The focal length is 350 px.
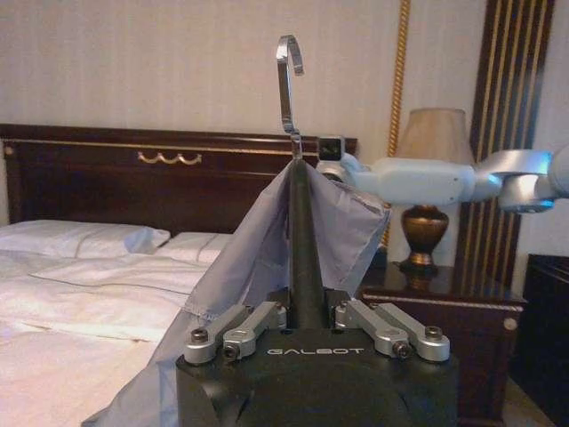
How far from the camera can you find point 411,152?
60.01 inches

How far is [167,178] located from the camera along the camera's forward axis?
188.3cm

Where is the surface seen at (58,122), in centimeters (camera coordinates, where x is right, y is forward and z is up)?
(-128.2, 195.2, 53.8)

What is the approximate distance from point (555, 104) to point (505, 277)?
896 mm

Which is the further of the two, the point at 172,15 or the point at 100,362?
the point at 172,15

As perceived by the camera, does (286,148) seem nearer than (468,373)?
No

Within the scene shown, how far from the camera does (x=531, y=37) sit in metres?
1.658

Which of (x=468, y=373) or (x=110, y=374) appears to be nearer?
(x=110, y=374)

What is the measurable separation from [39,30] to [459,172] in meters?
2.298

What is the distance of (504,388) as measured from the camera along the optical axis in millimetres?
1350

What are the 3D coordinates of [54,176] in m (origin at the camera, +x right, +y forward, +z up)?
(-1.293, 1.940, 0.232)

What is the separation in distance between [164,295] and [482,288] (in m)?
1.249

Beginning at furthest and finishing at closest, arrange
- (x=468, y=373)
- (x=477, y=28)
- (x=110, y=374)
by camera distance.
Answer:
(x=477, y=28) > (x=468, y=373) > (x=110, y=374)

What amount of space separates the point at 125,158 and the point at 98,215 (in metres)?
0.364

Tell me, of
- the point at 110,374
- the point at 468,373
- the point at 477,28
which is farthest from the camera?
the point at 477,28

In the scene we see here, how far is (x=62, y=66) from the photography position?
190.8 centimetres

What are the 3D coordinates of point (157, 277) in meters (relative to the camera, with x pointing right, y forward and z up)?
(-0.399, 1.087, -0.183)

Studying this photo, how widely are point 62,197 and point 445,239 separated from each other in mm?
2108

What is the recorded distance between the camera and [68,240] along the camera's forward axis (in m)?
1.588

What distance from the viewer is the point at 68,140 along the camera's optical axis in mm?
1895

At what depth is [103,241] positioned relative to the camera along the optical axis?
1.596 metres

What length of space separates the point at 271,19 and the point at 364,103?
64.4cm

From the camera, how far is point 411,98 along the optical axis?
1.772 metres
